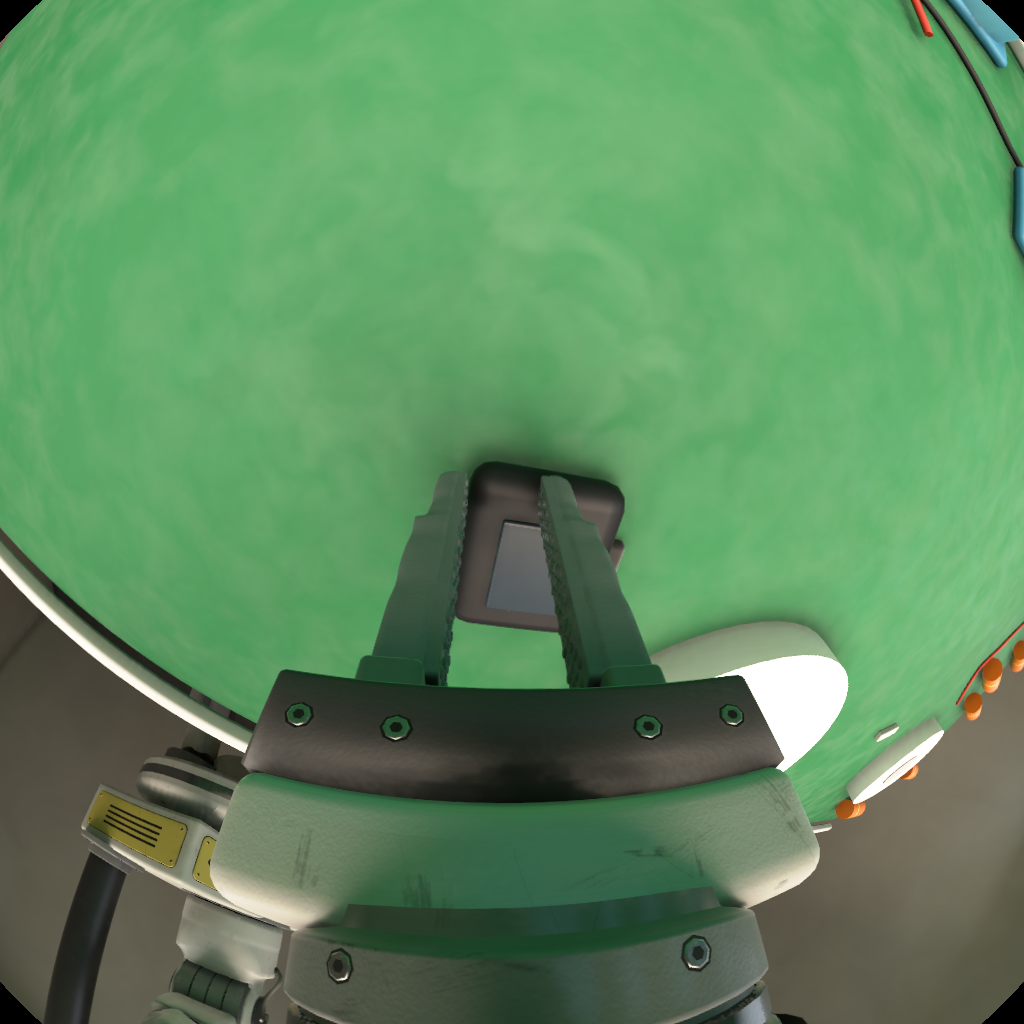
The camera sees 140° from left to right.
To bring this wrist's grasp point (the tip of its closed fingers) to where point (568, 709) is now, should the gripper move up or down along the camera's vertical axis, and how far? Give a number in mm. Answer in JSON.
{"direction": "down", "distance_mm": 38}

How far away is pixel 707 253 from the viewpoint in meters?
0.142

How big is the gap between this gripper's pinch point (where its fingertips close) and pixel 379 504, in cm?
6.4

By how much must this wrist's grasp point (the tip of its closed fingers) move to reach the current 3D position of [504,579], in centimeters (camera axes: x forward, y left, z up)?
(1.7, 0.0, -3.8)

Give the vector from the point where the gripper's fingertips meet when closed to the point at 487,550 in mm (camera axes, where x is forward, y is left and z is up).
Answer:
(13, 7, -24)

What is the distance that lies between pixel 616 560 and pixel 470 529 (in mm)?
76

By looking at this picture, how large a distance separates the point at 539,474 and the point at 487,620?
0.254ft

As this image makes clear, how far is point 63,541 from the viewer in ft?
0.635

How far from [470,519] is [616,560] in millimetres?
77

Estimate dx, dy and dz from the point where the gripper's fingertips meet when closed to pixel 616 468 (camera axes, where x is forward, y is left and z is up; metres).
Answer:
(0.021, -0.052, 0.012)

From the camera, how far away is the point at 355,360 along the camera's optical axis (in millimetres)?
160

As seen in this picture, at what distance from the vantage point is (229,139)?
0.103 m

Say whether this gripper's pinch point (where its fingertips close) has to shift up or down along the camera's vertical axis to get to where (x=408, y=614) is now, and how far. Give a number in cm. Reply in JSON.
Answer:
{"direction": "down", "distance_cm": 3.0}

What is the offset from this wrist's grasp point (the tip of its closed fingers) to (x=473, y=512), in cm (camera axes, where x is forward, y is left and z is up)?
(0.7, 1.3, -0.8)

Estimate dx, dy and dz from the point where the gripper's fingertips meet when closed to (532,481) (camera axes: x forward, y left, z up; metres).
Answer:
(0.002, -0.012, 0.005)

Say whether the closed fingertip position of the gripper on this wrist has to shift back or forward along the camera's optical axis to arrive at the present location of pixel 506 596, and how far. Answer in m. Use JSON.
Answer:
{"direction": "forward", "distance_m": 0.021}

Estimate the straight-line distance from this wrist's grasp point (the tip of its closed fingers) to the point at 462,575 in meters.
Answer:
0.047

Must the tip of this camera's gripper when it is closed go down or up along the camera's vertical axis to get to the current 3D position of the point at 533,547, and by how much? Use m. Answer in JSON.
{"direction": "down", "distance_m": 0.023}

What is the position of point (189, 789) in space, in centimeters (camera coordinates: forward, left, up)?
(29.1, 35.5, -30.6)

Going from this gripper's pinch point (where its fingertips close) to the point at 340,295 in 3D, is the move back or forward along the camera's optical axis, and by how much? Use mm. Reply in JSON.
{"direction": "back", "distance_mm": 21}
